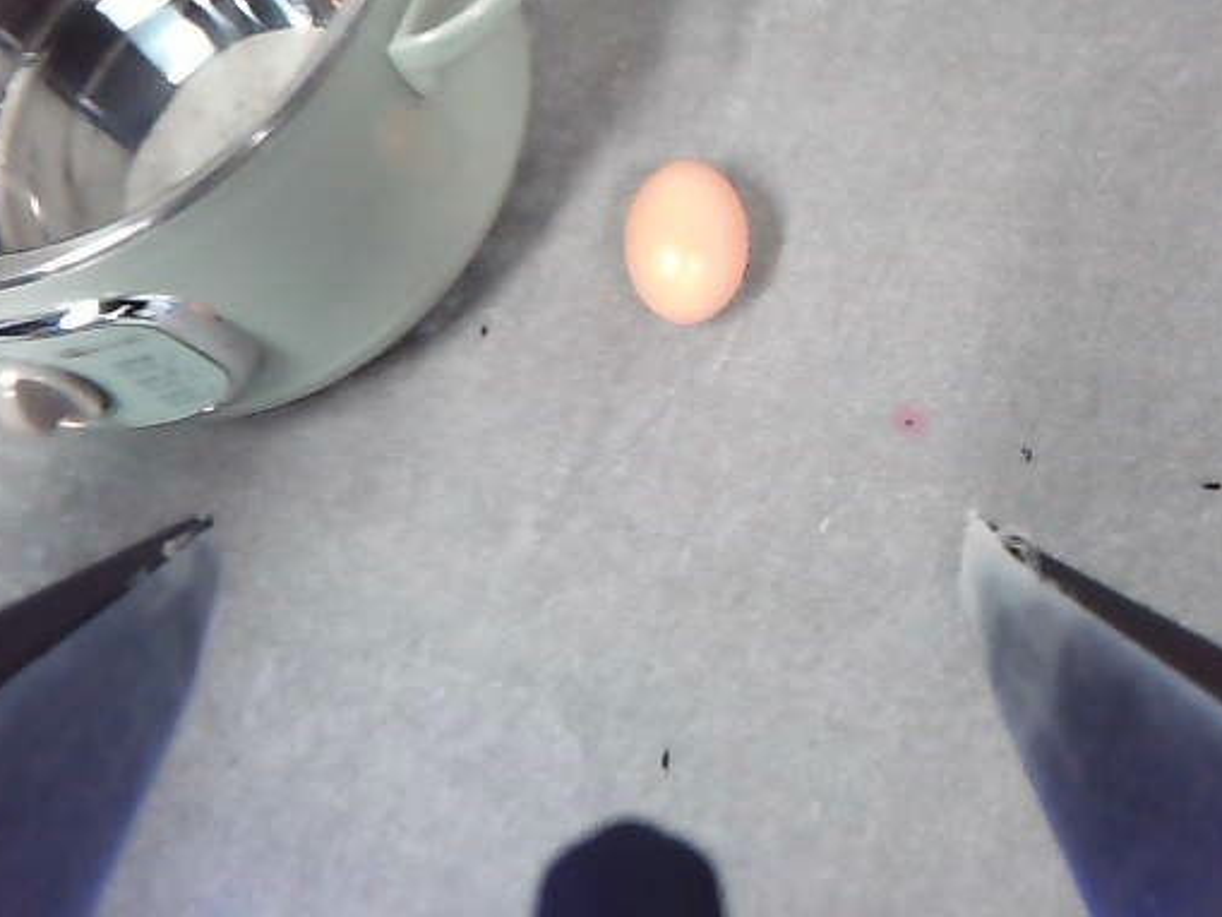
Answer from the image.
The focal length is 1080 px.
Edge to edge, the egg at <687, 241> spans four centimetres.
